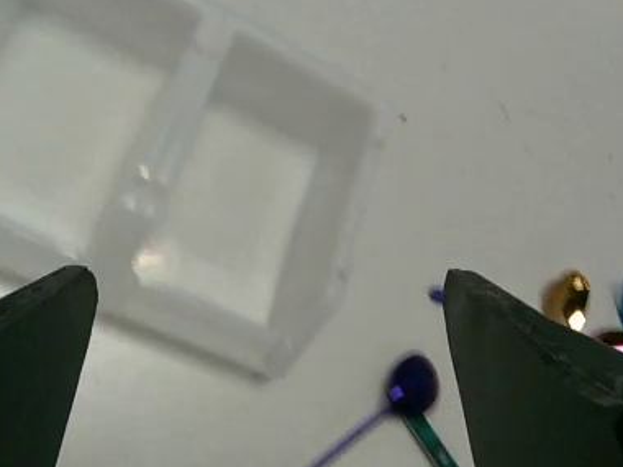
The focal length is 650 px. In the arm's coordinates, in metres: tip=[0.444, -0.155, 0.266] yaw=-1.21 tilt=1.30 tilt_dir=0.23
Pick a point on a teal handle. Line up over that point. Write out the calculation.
Teal handle: at (420, 426)
Spot straight below the gripper: (91, 391)
Offset right in the image ≈ 0.215 m
Offset up in the image ≈ -0.013 m
Image right, in the arm's axes = (cos(yaw), sin(yaw)) = (cos(-1.21), sin(-1.21)) = (0.353, -0.936)
Image up, in the arm's axes = (-sin(yaw), cos(yaw)) = (0.936, 0.353)
Move = offset right × image right + offset up × image up = 0.215 × (0.353, -0.936) + (-0.013) × (0.936, 0.353) = (0.064, -0.206) m
Goal = tip + move = (0.444, -0.155) + (0.064, -0.206) = (0.508, -0.361) m
Distance to move = √(0.064² + (-0.206)²) = 0.216 m
Lined up to begin with (within 0.02 m)? 0.216 ≥ 0.02, so no
